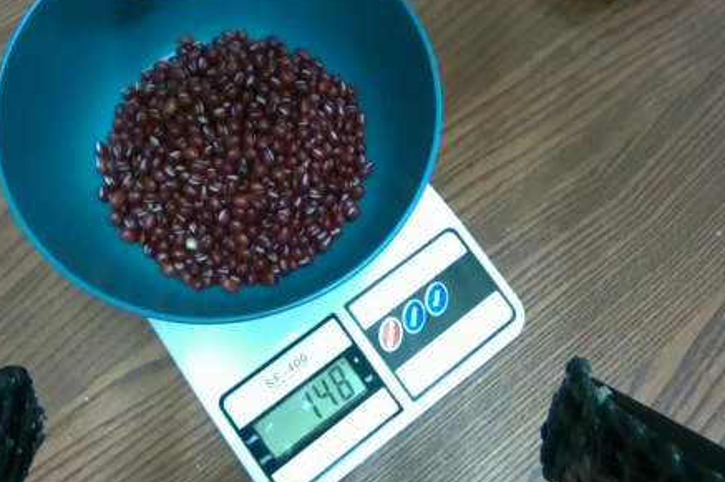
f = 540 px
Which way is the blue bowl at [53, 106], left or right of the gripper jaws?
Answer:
left
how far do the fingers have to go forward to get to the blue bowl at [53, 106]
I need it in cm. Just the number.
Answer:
15.5
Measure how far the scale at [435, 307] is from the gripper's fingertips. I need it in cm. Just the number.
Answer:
18.2
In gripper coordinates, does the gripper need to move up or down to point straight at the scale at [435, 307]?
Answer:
down
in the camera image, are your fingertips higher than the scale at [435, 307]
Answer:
no
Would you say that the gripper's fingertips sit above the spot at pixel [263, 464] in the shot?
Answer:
yes
